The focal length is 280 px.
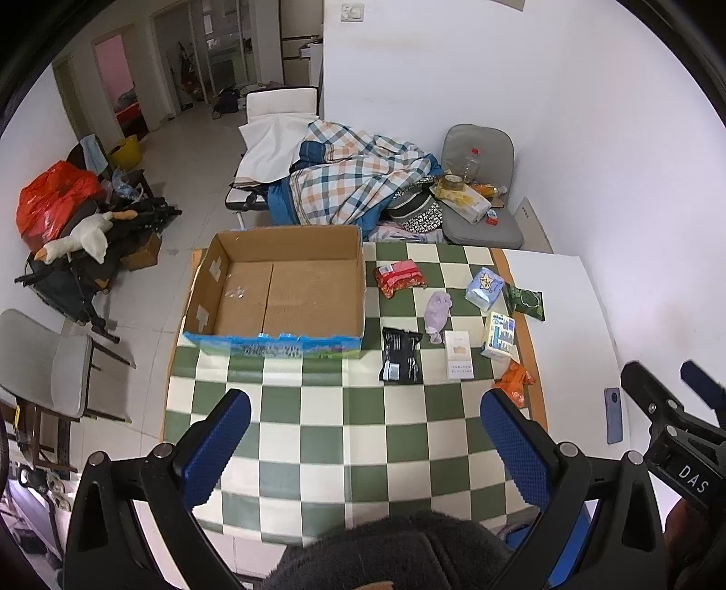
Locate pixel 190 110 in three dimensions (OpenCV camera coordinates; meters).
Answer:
(-2.786, -3.150, 2.912)

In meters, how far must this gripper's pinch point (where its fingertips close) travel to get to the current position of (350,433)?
0.386

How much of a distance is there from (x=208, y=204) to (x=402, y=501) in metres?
2.148

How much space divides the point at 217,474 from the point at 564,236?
3.853 ft

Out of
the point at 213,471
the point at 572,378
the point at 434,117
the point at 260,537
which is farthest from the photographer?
the point at 434,117

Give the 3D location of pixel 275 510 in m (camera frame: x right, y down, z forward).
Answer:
(-0.163, 0.360, 0.383)

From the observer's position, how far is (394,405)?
1.621 feet

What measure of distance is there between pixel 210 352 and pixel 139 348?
1.218 m

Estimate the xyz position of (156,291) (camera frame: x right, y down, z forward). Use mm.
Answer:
(-1310, -112, 1376)

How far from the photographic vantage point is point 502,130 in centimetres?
100.9

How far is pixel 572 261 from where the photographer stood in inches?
27.92

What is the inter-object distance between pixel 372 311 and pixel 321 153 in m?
0.827

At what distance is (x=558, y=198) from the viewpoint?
85.9 cm

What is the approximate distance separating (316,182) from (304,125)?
0.369 metres

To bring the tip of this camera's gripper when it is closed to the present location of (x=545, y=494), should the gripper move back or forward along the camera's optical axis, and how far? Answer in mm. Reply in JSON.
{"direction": "back", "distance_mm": 74}

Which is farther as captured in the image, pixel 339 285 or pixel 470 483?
pixel 339 285

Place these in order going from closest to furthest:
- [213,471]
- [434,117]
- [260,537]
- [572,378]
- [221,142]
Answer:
[213,471] → [260,537] → [572,378] → [434,117] → [221,142]

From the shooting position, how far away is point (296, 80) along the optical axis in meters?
2.698

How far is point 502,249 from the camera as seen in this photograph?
69.8cm

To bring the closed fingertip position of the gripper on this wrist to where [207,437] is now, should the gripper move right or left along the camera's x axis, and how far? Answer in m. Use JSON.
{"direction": "left", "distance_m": 0.054}

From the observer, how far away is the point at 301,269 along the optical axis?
0.618 meters

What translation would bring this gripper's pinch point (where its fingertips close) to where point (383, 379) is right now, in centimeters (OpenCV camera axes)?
(3.2, 9.5, 37.4)

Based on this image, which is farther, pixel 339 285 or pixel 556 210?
pixel 556 210

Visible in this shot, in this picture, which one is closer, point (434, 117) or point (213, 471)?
point (213, 471)

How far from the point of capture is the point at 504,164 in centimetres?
111.0

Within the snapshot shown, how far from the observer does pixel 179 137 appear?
7.886 feet

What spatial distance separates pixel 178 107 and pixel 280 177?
4.139 meters
